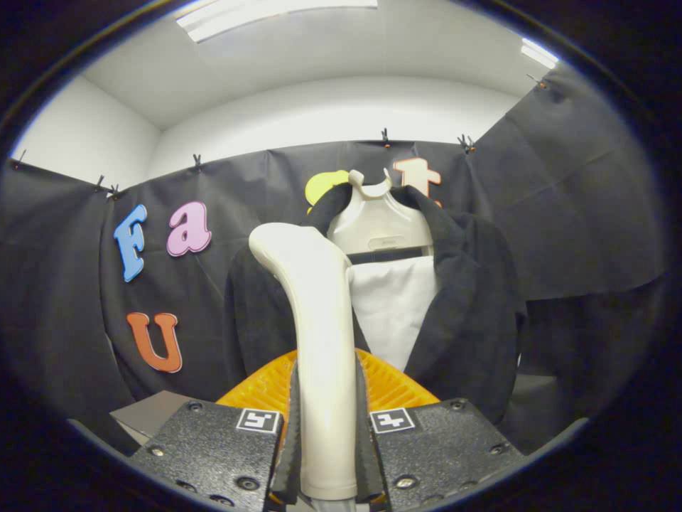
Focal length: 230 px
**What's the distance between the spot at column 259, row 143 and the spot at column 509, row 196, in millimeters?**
981 millimeters

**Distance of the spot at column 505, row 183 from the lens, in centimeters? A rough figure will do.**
61 centimeters

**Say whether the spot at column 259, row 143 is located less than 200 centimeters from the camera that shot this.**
yes

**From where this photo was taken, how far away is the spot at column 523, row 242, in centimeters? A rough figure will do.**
58 centimeters

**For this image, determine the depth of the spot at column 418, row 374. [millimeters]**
198 millimeters

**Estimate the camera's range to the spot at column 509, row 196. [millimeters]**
610 millimeters

